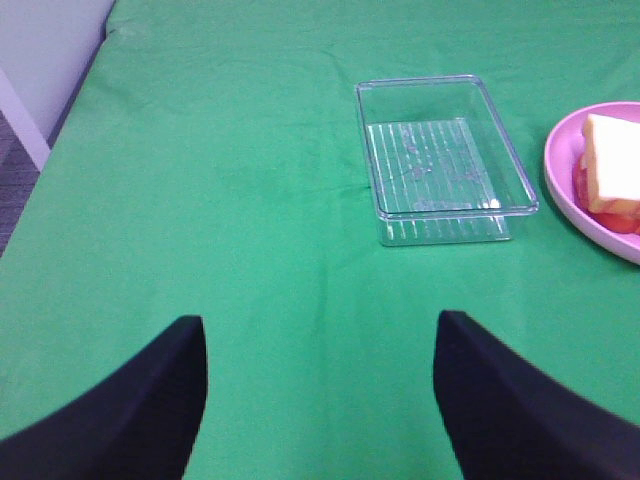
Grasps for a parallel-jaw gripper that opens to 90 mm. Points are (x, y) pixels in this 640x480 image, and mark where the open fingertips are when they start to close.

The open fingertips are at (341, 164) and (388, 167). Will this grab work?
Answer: Yes

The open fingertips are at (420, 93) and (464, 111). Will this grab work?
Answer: No

